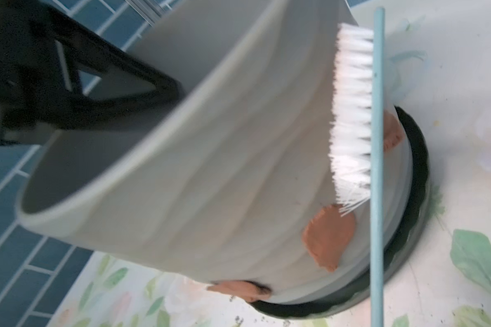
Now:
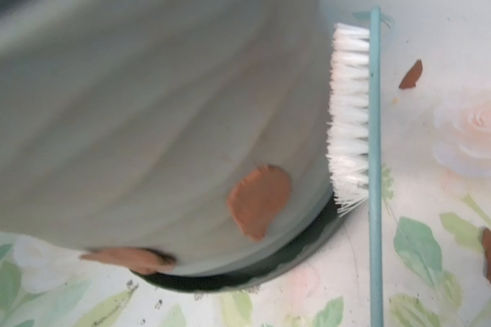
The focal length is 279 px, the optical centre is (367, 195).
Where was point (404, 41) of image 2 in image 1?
[437, 67]
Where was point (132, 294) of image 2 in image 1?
out of view
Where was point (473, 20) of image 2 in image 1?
out of view
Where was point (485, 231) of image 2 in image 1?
out of view
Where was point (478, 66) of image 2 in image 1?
out of view
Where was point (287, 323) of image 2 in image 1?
out of view
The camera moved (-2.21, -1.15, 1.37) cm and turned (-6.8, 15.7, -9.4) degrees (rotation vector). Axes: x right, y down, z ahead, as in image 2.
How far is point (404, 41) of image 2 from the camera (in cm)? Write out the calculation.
In image 1: (437, 67)
Lens distortion: small, but non-square pixels can throw off triangulation
Estimated depth ≈ 30.3 cm
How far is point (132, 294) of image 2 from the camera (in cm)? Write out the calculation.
In image 1: out of view, so can't triangulate
Estimated depth ≈ 21.8 cm
